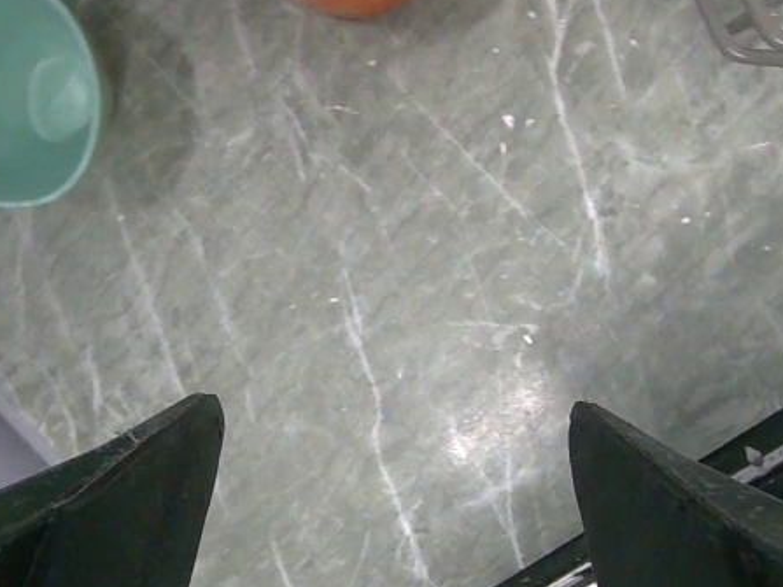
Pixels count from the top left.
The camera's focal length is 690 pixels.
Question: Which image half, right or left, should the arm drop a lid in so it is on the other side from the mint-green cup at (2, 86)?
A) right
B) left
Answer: A)

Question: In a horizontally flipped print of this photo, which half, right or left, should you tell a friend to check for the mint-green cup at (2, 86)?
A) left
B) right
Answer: B)

